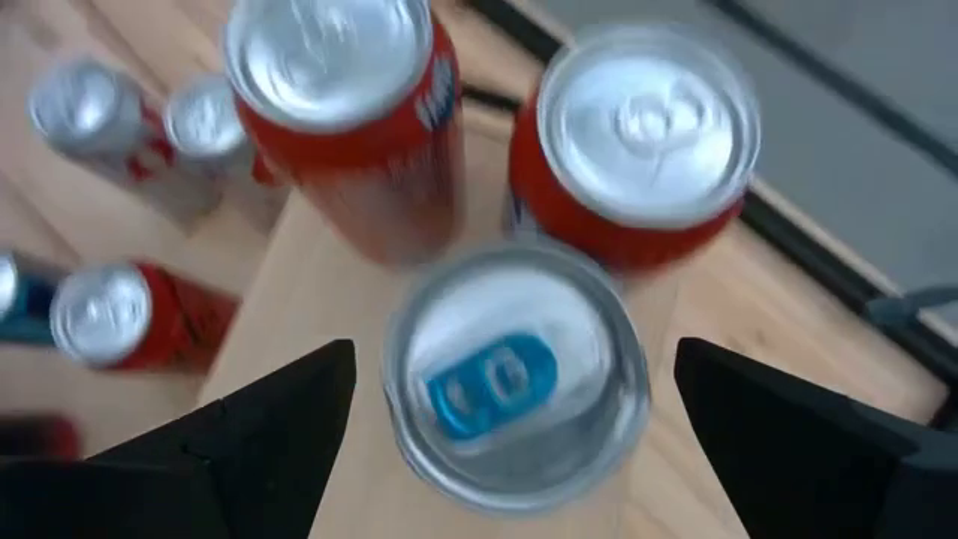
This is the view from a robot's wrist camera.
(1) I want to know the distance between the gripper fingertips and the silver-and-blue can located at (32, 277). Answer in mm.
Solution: 289 millimetres
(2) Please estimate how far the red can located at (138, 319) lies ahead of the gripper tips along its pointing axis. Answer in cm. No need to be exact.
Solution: 13 centimetres
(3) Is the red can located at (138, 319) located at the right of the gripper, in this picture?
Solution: No
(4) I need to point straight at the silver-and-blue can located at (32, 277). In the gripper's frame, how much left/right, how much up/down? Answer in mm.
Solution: 248 millimetres left, then 38 millimetres down
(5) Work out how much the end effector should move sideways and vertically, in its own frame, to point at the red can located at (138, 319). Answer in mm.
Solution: 189 millimetres left, then 58 millimetres down
